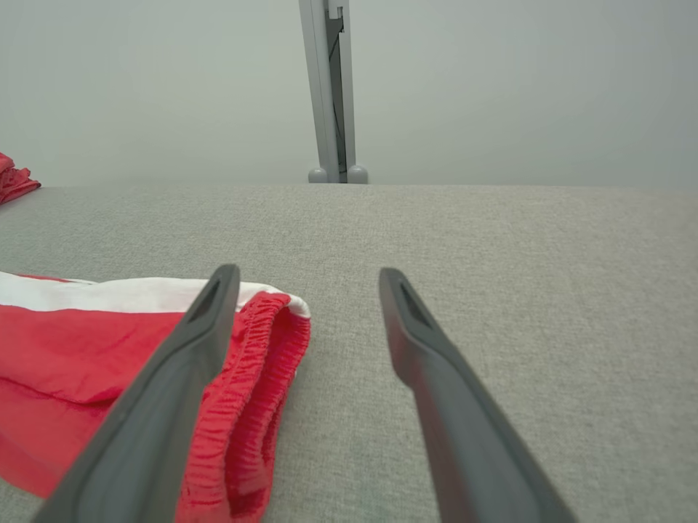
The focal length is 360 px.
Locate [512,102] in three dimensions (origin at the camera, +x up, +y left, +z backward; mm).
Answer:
(248, -253, -575)

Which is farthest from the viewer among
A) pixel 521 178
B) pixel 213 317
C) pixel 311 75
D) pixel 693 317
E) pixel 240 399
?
pixel 521 178

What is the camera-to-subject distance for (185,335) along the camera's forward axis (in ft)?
0.250

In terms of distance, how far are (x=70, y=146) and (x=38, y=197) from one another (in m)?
0.371

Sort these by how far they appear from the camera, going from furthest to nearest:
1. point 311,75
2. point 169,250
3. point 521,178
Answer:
point 521,178 > point 311,75 > point 169,250

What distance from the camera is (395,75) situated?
57.3 centimetres

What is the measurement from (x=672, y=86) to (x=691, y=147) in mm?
111

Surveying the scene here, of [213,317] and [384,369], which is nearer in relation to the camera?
[213,317]

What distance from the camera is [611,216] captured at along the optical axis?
31.5 cm

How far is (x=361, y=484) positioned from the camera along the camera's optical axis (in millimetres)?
161

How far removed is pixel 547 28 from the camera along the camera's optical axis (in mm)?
507

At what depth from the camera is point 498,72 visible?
0.551 metres

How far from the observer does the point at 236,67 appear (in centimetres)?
58.9

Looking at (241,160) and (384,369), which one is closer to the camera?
(384,369)

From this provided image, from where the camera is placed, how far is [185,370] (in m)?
0.069

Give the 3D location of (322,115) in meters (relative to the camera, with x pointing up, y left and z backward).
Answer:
(0.259, 0.048, -0.628)

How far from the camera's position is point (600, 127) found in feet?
1.905

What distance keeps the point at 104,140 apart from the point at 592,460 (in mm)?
906

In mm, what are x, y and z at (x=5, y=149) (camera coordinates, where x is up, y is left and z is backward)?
(271, 830, -758)

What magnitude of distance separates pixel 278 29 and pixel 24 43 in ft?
1.680

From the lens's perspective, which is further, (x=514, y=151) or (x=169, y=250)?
(x=514, y=151)

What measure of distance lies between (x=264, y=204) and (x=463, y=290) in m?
0.218

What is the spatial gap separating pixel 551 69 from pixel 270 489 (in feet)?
2.082
